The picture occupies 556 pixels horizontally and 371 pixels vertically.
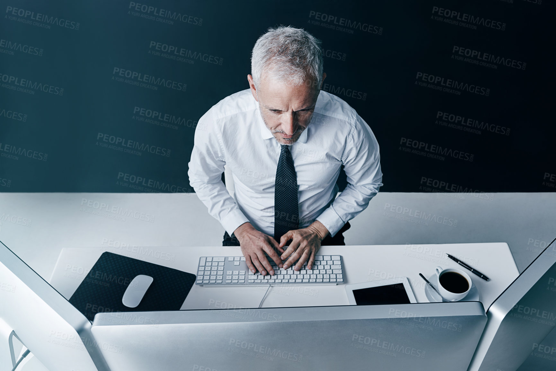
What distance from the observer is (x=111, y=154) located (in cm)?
247

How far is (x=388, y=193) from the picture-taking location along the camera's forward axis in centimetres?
273

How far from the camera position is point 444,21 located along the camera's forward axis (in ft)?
6.59

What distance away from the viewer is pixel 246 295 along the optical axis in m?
1.25

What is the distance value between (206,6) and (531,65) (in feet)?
5.78

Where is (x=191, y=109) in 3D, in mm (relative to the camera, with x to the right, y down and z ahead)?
(-501, -442, 2301)

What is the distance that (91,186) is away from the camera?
2.62m

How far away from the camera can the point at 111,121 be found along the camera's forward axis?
2324 mm

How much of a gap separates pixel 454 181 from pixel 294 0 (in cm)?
159

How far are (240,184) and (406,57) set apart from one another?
1162 mm

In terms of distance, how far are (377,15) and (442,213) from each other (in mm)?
1362

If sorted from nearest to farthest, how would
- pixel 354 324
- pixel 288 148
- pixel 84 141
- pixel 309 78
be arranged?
pixel 354 324 → pixel 309 78 → pixel 288 148 → pixel 84 141

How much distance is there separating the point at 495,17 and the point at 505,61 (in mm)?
258

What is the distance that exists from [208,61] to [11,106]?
1174 mm

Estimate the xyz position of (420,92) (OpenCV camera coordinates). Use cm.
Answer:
(80, -52, 223)

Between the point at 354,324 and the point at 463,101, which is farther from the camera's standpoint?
the point at 463,101

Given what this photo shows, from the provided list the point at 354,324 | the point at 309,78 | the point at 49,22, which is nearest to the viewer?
the point at 354,324

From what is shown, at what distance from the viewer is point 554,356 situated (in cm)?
102

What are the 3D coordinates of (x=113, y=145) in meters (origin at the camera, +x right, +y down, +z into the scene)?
(-1.00, -0.25, 2.42)

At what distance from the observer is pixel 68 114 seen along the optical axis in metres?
2.30

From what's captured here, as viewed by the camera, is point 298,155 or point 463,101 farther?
point 463,101

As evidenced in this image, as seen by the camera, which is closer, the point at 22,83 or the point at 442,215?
the point at 22,83

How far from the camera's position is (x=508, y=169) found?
8.59 ft
